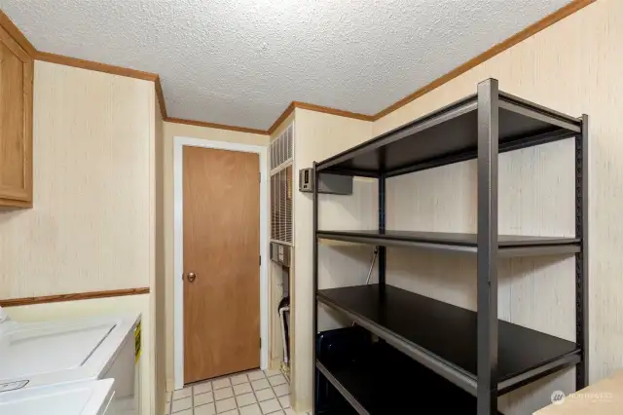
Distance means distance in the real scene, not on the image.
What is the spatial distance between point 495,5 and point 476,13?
0.07m

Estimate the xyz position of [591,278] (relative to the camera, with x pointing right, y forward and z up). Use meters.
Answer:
(1.06, 1.05, -0.27)

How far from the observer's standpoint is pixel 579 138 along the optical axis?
1.06 meters

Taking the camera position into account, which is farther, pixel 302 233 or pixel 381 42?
pixel 302 233

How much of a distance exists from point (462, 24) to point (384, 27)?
0.34 m

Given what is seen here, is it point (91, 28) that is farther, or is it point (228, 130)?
point (228, 130)

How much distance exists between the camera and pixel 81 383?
0.88 m

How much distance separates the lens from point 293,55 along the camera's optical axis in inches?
56.3

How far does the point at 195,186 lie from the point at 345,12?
1.82 metres

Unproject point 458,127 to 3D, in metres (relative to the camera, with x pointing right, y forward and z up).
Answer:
(0.57, 1.08, 0.31)

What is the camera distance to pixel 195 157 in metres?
2.42

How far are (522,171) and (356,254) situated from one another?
122 centimetres

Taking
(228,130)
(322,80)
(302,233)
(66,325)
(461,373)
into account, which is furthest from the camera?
(228,130)

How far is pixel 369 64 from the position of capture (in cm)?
152

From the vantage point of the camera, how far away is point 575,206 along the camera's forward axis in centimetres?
107

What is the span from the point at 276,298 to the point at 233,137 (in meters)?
1.55

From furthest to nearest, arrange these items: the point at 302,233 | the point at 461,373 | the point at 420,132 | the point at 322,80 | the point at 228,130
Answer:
1. the point at 228,130
2. the point at 302,233
3. the point at 322,80
4. the point at 420,132
5. the point at 461,373

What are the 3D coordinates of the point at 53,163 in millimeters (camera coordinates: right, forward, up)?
(-1333, 1438, 228)

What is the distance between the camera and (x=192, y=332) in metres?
2.38

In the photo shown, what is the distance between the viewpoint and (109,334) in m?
1.25

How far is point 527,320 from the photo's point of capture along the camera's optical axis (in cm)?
122

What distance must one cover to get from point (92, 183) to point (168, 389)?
179cm

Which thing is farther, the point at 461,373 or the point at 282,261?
the point at 282,261
